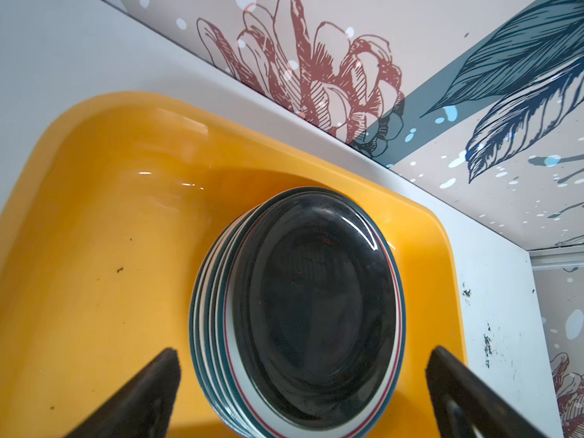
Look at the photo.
- Give the depth of point (36,285) relative to the camera. A rough figure will do. Reply in plain English.
- The z-distance from the camera to point (36,285) is 149 mm.
- Out of point (361,395) and point (430,221), which is closer in? Reply in plain English.
- Between point (430,221) and point (361,395), the nearer to the camera turns out to be point (361,395).
- Quick one: depth of point (564,381)? A rough figure will do. Reply in plain English.
- The range from the camera to point (564,381) is 567 mm.
- does point (428,103) exceed 200 mm in distance from the camera
- Yep
